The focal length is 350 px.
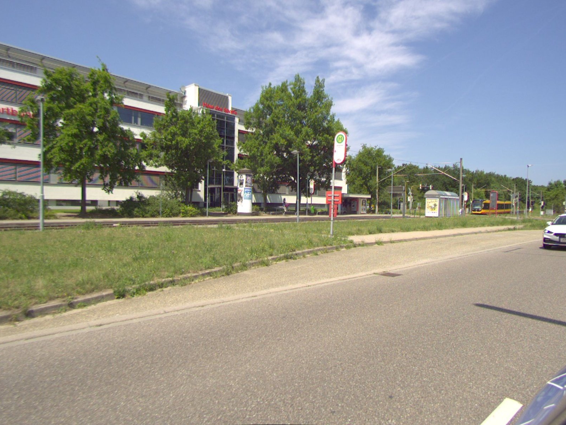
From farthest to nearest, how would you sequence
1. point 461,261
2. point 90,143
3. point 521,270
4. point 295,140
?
point 295,140 → point 90,143 → point 461,261 → point 521,270

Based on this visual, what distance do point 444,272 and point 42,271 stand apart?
27.8 feet

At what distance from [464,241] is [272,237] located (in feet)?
30.5

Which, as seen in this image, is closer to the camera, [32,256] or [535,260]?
[32,256]

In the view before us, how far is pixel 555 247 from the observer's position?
14.6m

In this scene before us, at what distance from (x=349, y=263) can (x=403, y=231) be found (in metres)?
10.2

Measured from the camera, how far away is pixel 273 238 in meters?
12.1

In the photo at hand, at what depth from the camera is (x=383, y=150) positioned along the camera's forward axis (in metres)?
55.8

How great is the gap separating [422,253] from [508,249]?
4.35 m

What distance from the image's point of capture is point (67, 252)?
25.8 ft

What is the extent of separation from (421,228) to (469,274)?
475 inches

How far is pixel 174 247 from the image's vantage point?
30.8 ft

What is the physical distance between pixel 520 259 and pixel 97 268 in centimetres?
1164

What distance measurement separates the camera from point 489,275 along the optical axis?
8303mm

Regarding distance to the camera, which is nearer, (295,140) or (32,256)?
(32,256)

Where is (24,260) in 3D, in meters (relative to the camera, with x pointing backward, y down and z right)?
(-7.08, 0.94, -5.27)

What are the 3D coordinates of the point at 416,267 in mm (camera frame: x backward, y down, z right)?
(-9423, 1396, 3561)

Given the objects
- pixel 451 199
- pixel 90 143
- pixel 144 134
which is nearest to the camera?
pixel 90 143

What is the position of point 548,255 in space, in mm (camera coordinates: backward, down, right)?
(-12172, 1394, 9060)

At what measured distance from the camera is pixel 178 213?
91.3 ft

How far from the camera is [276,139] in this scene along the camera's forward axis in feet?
120

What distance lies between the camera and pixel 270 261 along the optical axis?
8847 mm
